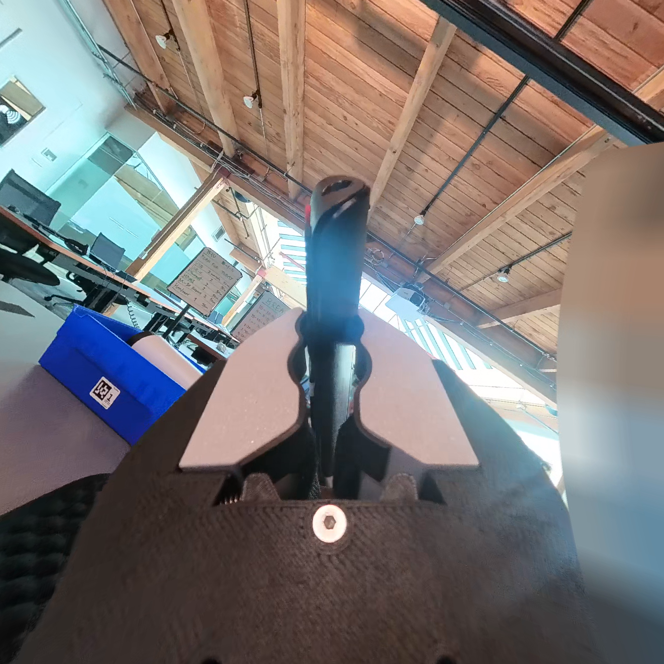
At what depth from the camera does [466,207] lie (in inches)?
122.56

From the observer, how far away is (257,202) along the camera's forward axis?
470.2cm

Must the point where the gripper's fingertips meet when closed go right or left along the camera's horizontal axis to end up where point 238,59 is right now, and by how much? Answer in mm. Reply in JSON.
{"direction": "left", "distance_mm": 1064}

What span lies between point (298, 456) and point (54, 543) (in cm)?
24.3

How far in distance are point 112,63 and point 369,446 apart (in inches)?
251.47

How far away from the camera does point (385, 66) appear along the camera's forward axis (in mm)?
2371

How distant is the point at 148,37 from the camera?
370.4 centimetres

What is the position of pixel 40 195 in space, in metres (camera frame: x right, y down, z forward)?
(-2.492, -1.162, 2.379)

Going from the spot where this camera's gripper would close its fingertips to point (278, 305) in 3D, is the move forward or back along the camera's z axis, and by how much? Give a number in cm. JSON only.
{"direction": "forward", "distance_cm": 146.1}

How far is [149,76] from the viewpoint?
4.04 m

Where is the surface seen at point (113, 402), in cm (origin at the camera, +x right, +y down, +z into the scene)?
(-31.0, 10.0, 39.6)

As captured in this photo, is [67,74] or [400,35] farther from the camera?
[67,74]

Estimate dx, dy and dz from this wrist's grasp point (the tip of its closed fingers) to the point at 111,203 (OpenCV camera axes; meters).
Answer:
(-3.765, -2.175, 4.607)

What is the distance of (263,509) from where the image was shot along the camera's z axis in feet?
0.17

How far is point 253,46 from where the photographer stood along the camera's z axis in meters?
2.92

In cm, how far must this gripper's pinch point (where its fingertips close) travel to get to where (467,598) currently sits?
11.5

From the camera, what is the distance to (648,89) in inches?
61.39

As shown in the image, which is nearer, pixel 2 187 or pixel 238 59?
pixel 2 187

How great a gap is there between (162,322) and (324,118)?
331.5 centimetres

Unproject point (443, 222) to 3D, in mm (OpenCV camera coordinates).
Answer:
(1395, -1374, 3485)

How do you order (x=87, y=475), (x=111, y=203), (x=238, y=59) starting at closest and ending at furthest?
(x=87, y=475) → (x=238, y=59) → (x=111, y=203)

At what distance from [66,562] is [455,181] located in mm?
3533

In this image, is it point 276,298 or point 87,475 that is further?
point 276,298

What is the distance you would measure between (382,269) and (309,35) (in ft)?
9.64

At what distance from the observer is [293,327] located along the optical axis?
11.0cm

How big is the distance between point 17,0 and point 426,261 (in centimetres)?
568.0

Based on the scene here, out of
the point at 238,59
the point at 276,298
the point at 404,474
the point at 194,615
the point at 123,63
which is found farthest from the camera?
the point at 123,63
